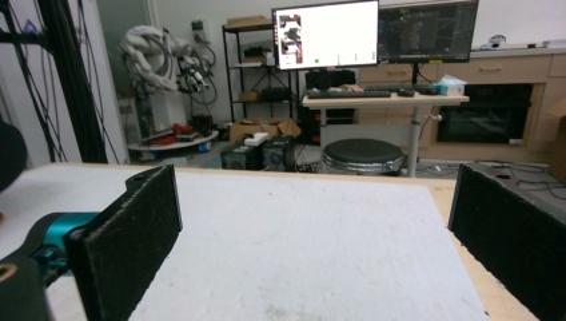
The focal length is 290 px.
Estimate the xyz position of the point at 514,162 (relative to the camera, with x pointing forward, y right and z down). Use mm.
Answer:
(2401, 1931, 21)

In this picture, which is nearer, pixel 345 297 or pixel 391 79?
pixel 345 297

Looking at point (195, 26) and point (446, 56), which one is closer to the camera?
point (446, 56)

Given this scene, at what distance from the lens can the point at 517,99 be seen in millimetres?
2270

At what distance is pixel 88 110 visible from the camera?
1371mm

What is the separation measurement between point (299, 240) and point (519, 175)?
2651 mm

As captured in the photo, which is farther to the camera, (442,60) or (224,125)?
(224,125)

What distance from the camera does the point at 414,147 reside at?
5.958 ft

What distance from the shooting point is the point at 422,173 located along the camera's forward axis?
92.78 inches

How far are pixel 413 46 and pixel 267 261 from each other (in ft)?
5.838

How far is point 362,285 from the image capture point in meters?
0.259

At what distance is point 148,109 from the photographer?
3154mm

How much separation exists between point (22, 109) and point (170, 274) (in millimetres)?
2001

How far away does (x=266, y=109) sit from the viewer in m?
3.583

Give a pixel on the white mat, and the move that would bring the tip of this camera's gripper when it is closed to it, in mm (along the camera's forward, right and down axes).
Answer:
(301,234), offset (229, 12, 81)

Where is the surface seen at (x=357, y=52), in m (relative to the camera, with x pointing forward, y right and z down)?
(1.718, 0.439, -0.635)

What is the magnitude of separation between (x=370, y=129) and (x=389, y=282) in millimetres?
1758

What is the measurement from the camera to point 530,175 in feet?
7.351
